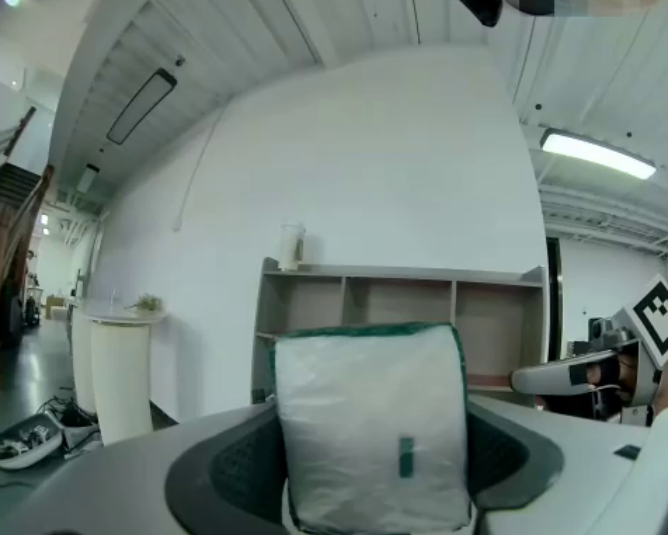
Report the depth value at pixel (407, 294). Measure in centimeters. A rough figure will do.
It's 66 centimetres away.
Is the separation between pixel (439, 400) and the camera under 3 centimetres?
no
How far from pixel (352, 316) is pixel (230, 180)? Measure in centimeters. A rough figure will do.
Approximately 106 centimetres.
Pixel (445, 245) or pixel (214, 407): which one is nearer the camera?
Pixel (445, 245) is nearer the lens.
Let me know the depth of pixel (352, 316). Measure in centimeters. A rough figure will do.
It's 67 centimetres away.
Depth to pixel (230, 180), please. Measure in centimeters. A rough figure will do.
117 centimetres, roughly.
